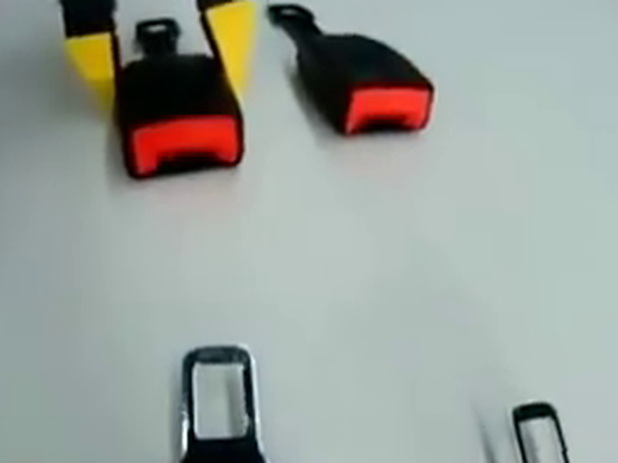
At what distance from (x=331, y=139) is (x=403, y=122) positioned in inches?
1.46

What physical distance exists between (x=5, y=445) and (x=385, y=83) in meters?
0.210

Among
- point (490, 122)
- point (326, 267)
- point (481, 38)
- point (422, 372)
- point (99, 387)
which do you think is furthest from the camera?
point (481, 38)

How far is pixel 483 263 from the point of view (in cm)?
19.7

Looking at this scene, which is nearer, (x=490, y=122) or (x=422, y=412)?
(x=422, y=412)

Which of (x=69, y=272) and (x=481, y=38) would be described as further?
(x=481, y=38)

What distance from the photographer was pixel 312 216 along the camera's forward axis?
7.84 inches

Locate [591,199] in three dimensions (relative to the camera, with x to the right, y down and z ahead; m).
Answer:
(0.157, -0.026, 0.244)

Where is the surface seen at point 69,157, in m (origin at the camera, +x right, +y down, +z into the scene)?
(-0.107, -0.039, 0.209)

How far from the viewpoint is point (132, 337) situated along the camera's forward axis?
152 millimetres

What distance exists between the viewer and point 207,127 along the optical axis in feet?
0.632

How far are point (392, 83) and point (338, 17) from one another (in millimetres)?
147

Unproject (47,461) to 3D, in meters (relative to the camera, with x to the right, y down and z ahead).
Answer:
(-0.076, 0.066, 0.120)

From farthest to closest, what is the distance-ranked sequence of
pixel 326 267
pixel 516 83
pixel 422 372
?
1. pixel 516 83
2. pixel 326 267
3. pixel 422 372

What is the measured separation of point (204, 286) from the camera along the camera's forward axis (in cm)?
17.0

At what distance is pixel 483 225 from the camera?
8.33 inches

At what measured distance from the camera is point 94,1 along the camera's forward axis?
0.622 feet

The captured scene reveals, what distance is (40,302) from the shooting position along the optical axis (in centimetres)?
15.6

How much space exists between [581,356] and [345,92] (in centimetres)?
14.8

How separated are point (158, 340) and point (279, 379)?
0.042 metres

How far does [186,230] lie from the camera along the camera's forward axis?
0.186 meters

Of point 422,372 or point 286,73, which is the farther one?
point 286,73

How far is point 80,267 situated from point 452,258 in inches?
5.68
